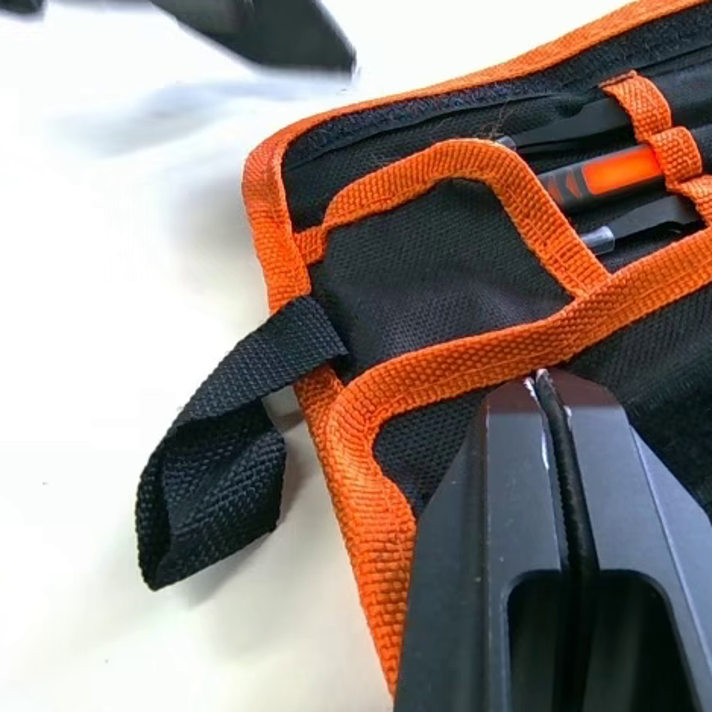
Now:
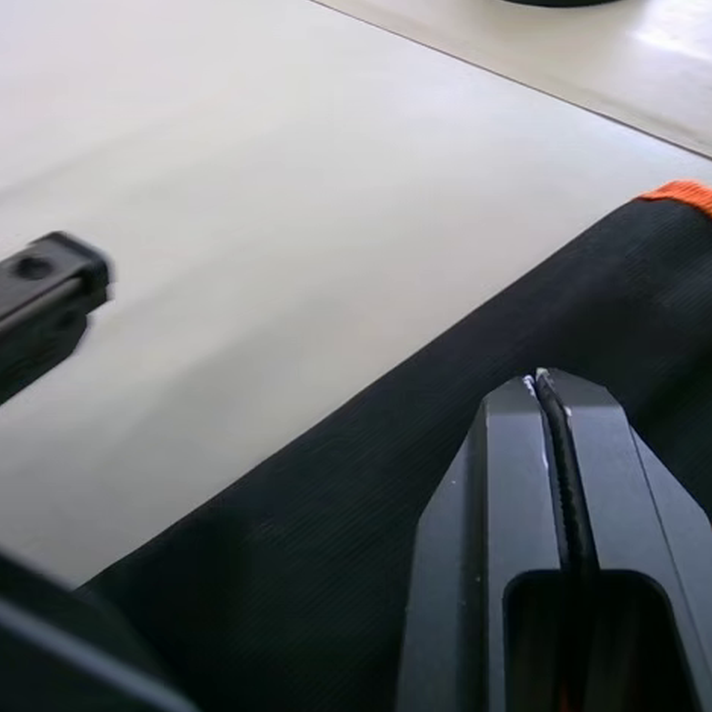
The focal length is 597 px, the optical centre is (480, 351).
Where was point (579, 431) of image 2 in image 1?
on the gripper
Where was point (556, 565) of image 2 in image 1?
on the gripper
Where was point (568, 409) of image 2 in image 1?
on the gripper
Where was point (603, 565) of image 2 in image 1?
on the gripper
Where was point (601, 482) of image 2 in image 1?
on the gripper
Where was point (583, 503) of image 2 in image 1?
on the gripper
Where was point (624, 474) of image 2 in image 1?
on the gripper
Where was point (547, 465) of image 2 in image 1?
on the gripper
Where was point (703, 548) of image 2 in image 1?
on the gripper
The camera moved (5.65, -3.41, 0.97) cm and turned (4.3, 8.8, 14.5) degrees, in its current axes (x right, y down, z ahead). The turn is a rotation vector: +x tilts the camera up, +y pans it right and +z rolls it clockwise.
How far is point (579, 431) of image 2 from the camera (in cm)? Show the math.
In image 1: it moves with the camera, so can't triangulate
Depth ≈ 7.3 cm
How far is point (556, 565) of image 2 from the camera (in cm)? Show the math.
In image 1: it moves with the camera, so can't triangulate
Depth ≈ 5.7 cm
